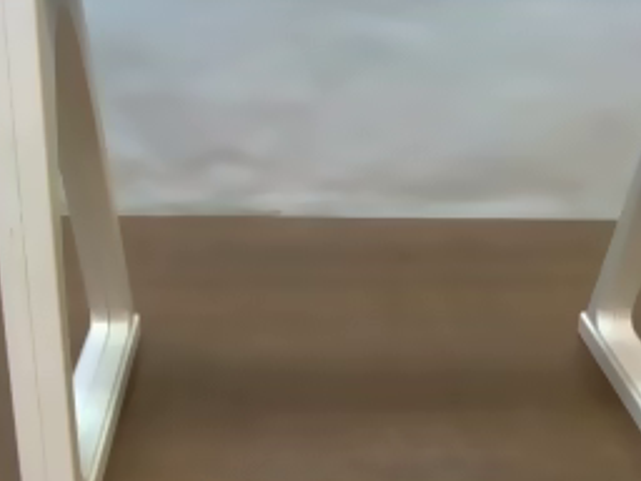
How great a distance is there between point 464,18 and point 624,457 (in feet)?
1.09

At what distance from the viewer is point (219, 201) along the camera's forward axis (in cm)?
63.2

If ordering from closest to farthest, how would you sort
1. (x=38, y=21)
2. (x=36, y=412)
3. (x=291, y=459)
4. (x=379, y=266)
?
(x=38, y=21) → (x=36, y=412) → (x=291, y=459) → (x=379, y=266)

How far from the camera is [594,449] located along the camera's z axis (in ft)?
1.27

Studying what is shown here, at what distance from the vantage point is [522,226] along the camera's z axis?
2.063ft

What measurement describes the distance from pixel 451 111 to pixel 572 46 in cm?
9.6

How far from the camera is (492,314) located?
50.4 centimetres

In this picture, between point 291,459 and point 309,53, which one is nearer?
point 291,459

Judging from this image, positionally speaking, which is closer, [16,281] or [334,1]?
[16,281]

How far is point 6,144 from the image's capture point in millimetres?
292

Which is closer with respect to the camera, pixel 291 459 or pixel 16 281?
pixel 16 281

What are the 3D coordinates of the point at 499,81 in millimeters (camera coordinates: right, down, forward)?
(130, -114, 606)

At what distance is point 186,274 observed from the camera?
1.786 ft

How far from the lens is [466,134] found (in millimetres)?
619

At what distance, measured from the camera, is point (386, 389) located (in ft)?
1.42

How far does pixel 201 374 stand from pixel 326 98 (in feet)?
0.82

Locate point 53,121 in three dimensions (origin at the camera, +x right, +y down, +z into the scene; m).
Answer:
(-0.096, -0.042, 0.305)

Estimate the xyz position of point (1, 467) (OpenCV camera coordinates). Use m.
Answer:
(-0.145, 0.104, 0.368)

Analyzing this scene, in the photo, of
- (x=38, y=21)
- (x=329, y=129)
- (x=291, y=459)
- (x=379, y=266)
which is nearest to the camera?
(x=38, y=21)

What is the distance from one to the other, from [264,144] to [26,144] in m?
0.33

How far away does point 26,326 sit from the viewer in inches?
12.00

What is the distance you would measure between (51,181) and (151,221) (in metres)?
0.33

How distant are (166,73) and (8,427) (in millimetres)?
292
